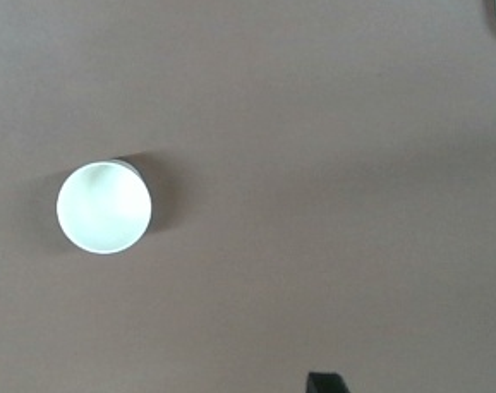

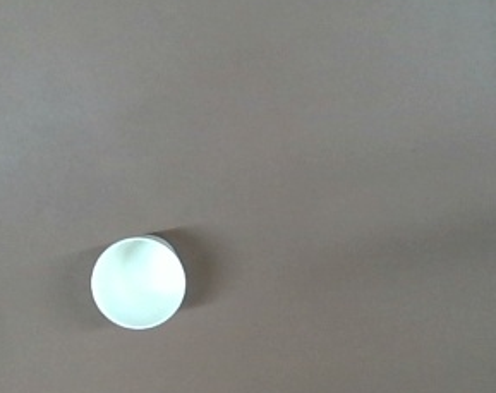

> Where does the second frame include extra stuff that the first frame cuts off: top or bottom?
top
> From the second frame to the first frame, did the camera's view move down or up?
down
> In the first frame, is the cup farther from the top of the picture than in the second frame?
no
